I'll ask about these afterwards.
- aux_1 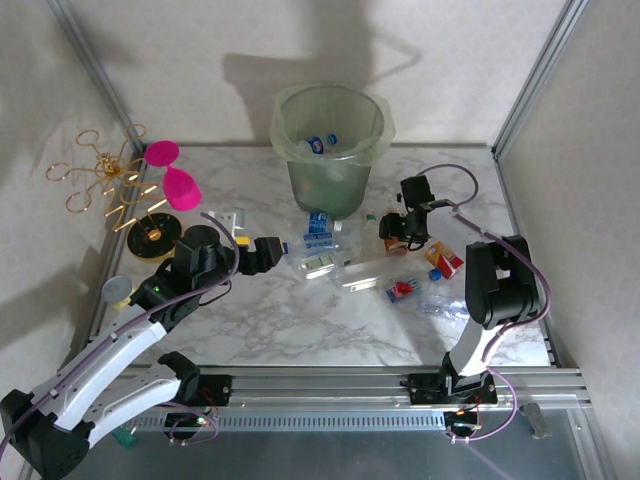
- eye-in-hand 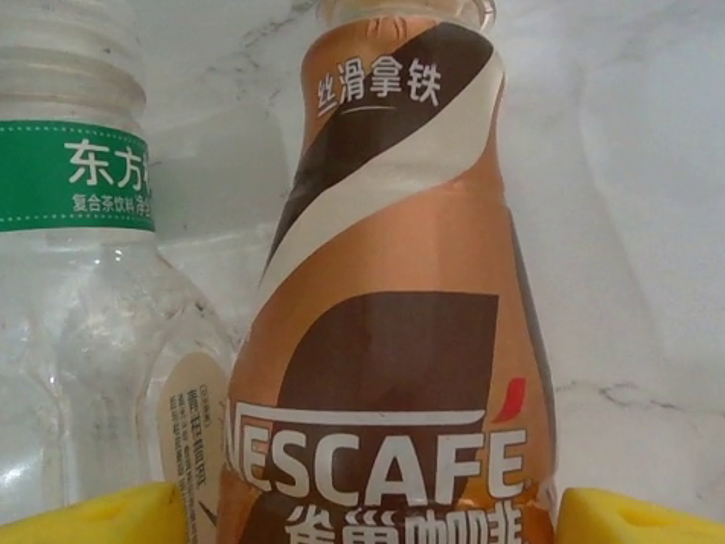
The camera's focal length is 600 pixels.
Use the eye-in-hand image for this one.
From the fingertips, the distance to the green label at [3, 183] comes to 8 centimetres.
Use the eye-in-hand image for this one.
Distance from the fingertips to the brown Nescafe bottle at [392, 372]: 3 centimetres.
